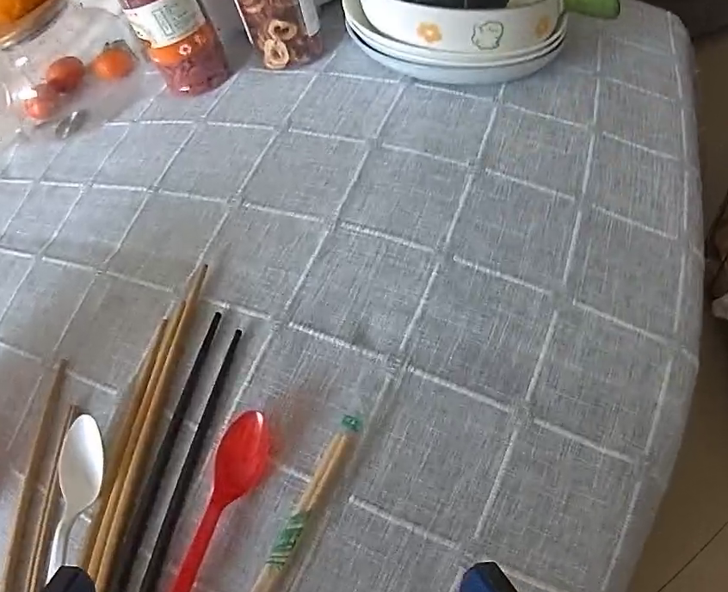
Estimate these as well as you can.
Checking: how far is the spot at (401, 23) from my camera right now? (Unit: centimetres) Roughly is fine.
Approx. 33 cm.
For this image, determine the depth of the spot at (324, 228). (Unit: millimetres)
Approx. 321 mm.
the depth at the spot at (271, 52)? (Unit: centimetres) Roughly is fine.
Approx. 40 cm.
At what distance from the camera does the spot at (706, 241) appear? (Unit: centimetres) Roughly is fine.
Approx. 51 cm.
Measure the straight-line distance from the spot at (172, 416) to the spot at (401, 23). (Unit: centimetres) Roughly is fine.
Approx. 30 cm.
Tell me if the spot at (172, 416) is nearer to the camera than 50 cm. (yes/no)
Yes.
